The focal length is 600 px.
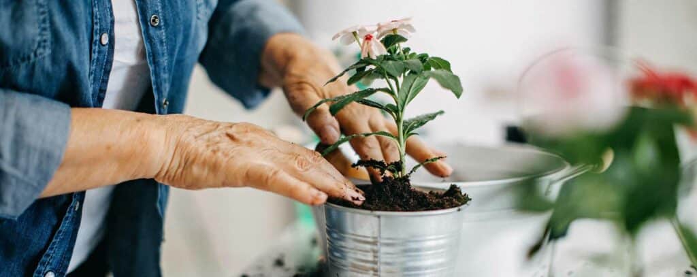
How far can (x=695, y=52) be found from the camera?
68.6 inches

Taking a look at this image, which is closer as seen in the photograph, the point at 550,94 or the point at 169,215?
the point at 550,94

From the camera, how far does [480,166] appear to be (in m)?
0.97

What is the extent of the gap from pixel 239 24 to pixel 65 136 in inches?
25.3

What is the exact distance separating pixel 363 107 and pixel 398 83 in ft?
0.80

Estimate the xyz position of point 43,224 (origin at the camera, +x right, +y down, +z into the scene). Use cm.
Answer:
(-44, 12, 86)

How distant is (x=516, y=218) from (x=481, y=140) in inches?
51.1

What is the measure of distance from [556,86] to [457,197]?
25.7 inches

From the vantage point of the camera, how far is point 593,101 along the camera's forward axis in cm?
114

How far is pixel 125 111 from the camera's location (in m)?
0.72

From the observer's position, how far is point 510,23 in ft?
6.45

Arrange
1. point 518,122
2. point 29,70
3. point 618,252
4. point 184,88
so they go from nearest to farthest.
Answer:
1. point 618,252
2. point 29,70
3. point 184,88
4. point 518,122

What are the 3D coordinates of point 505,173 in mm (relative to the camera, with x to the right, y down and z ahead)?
(245, 54, 935)

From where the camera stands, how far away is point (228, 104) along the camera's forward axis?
2.56 metres

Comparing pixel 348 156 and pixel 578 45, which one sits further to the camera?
pixel 578 45

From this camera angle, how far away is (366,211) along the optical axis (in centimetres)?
65

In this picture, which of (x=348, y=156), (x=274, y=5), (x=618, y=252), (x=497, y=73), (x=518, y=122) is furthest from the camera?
(x=497, y=73)

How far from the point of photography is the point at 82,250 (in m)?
1.07

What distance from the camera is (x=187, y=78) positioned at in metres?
1.10

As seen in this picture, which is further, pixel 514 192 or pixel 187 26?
pixel 187 26

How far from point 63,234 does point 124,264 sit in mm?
289

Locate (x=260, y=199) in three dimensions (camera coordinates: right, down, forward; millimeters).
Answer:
(-401, 279, 2723)

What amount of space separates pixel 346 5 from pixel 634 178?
1.92 metres
